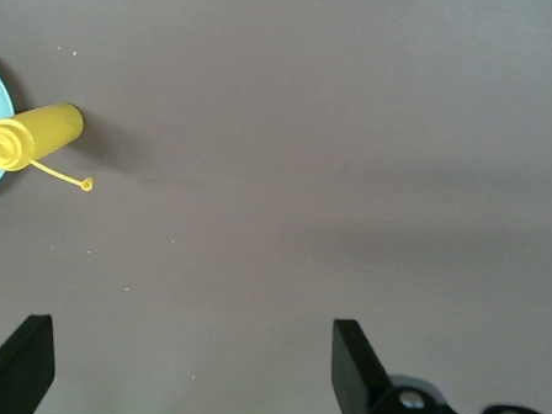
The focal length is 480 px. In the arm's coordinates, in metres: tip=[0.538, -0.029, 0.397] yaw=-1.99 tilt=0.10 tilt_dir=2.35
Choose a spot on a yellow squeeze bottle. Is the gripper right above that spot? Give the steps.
Yellow squeeze bottle: at (12, 142)
Going straight down, the gripper lands at: (227, 138)
Gap right in the picture ≈ -0.181 m
Gap up in the picture ≈ 0.022 m
Picture right, in the arm's axes = (cos(yaw), sin(yaw)) = (cos(-1.99), sin(-1.99)) = (-0.407, -0.913)
Picture up, in the arm's axes = (-sin(yaw), cos(yaw)) = (0.913, -0.407)
Move = gap right · picture right + gap up · picture up = -0.181 · (-0.407, -0.913) + 0.022 · (0.913, -0.407) = (0.094, 0.156) m
Goal = tip + move = (0.538, -0.029) + (0.094, 0.156) = (0.632, 0.127) m
Distance to move = √(0.094² + 0.156²) = 0.182 m
Lined up (within 0.02 m)? 0.182 ≥ 0.02, so no
